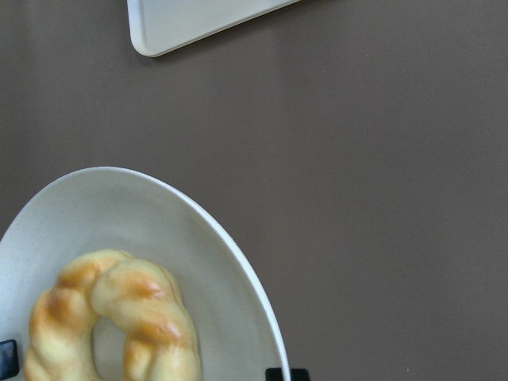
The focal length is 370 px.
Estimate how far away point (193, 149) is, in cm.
41.3
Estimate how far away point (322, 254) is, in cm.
34.7
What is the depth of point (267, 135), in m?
0.38
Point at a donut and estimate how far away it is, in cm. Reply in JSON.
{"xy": [113, 285], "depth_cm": 17.6}
